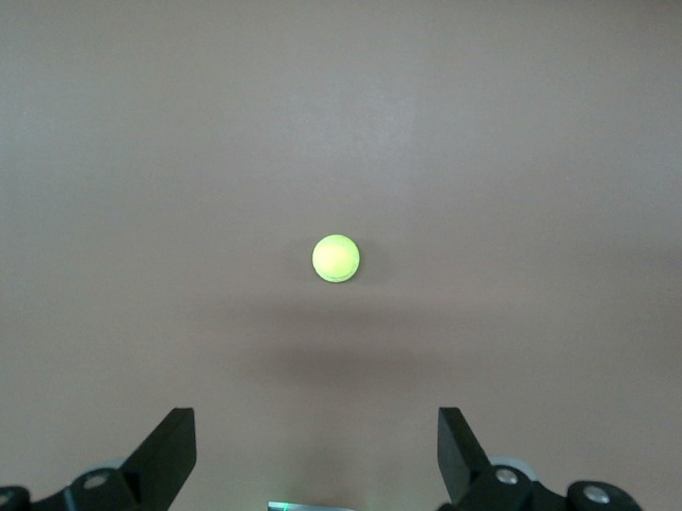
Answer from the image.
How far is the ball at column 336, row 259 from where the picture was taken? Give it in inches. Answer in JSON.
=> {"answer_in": 22.2}
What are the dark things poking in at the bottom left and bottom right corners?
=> Black gripper fingers
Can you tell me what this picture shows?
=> A small yellow-green ball sits on a plain greyish surface, with two black gripper fingers reaching in from the bottom of the view.
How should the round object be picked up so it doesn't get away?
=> Close both fingers gently around its sides
